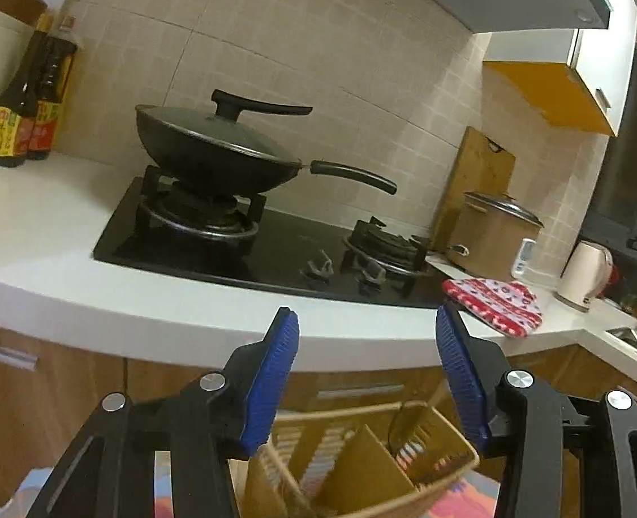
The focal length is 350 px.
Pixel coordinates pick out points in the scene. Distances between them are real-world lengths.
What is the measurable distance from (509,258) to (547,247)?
513 millimetres

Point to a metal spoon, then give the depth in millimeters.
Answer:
(403, 423), 242 millimeters

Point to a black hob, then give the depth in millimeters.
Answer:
[256,249], 535 millimeters

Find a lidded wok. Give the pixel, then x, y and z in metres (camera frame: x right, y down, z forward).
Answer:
[216,153], at (-0.141, -0.139, 0.441)

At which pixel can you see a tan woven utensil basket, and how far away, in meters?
[370, 516], 0.141 meters

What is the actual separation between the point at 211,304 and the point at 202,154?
0.215 meters

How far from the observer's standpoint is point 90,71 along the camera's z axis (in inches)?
23.43

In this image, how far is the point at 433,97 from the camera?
0.959m

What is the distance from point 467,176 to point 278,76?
72.4 centimetres

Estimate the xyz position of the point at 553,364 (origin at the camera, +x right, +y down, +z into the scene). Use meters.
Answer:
(0.634, 0.313, 0.769)

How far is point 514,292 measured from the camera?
73.0 centimetres

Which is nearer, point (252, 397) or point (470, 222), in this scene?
point (252, 397)

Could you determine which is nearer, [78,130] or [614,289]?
[78,130]

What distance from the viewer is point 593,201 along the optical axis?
1.300 meters

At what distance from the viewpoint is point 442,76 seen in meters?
0.939

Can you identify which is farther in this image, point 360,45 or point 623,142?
point 623,142

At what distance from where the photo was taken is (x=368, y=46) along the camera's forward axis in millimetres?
821

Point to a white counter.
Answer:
(31,249)

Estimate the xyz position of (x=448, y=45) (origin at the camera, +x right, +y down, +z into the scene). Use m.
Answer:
(0.396, -0.681, 0.895)

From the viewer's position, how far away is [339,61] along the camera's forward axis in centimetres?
81.5

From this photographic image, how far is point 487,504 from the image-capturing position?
0.970 ft

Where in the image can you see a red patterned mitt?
[494,300]

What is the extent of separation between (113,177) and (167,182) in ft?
0.610
